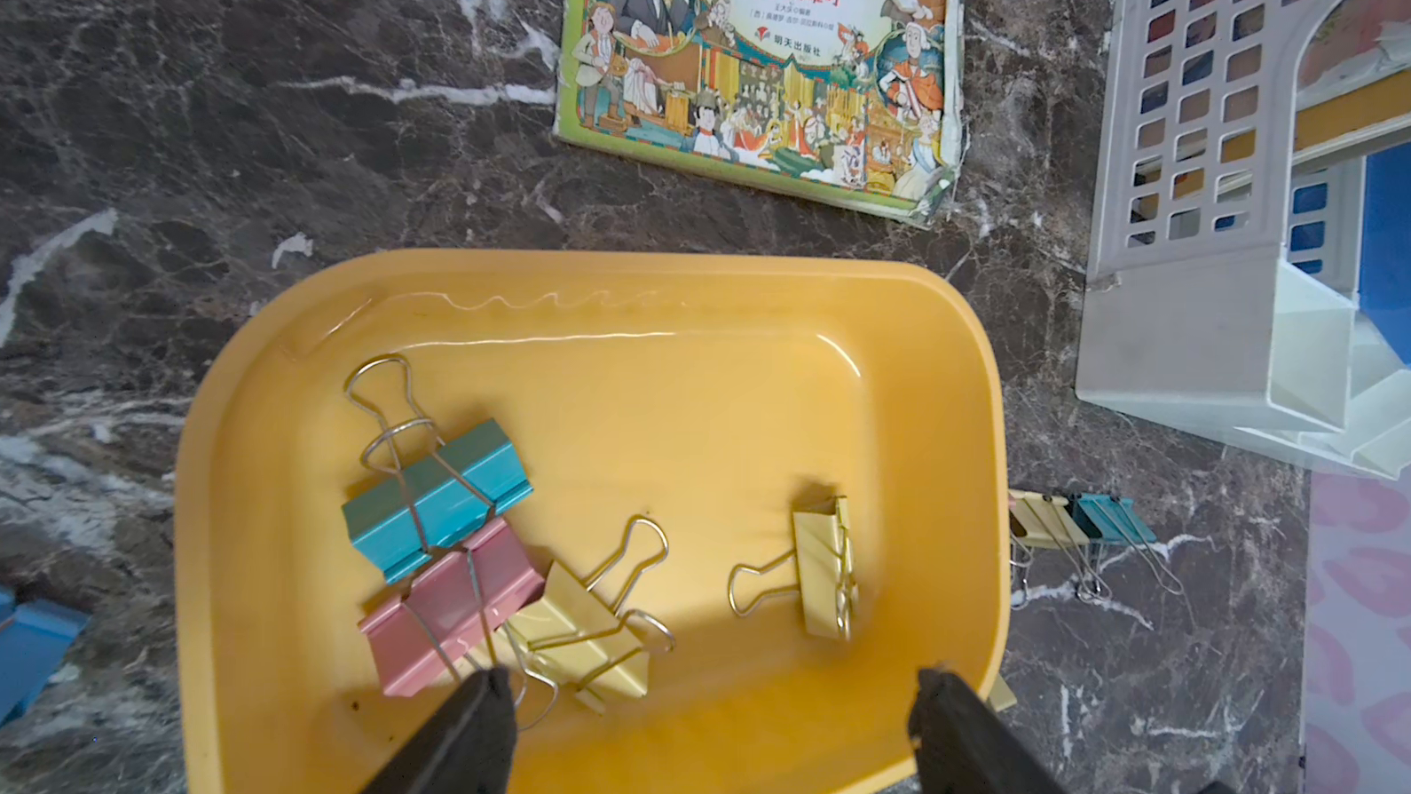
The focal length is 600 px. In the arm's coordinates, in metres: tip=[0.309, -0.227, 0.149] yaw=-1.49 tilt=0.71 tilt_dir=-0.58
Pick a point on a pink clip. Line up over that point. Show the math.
Pink clip: at (445, 605)
Spot straight below the gripper: (541, 545)
Offset right in the picture: about -0.032 m
Offset up in the picture: about -0.011 m
Picture right, in the arm's axes = (cos(yaw), sin(yaw)) = (cos(-1.49), sin(-1.49)) = (0.081, -0.997)
Picture up, in the arm's axes = (-sin(yaw), cos(yaw)) = (0.997, 0.081)
Move = offset right * picture right + offset up * picture up = -0.032 * (0.081, -0.997) + (-0.011) * (0.997, 0.081) = (-0.014, 0.031) m
New position = tip + move = (0.309, -0.227) + (-0.014, 0.031) = (0.295, -0.196) m
Distance to move = sqrt((-0.014)^2 + 0.031^2) = 0.034 m
Lined up to begin with (within 0.02 m)? 0.034 >= 0.02, so no
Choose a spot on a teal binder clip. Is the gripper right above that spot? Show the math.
Teal binder clip: at (451, 490)
Spot straight below the gripper: (541, 545)
Offset right in the picture: about -0.031 m
Offset up in the picture: about 0.022 m
Picture right, in the arm's axes = (cos(yaw), sin(yaw)) = (cos(-1.49), sin(-1.49)) = (0.081, -0.997)
Picture up, in the arm's axes = (-sin(yaw), cos(yaw)) = (0.997, 0.081)
Move = offset right * picture right + offset up * picture up = -0.031 * (0.081, -0.997) + 0.022 * (0.997, 0.081) = (0.019, 0.033) m
New position = tip + move = (0.309, -0.227) + (0.019, 0.033) = (0.328, -0.194) m
Distance to move = sqrt(0.019^2 + 0.033^2) = 0.038 m
Lined up (within 0.02 m)? 0.038 >= 0.02, so no
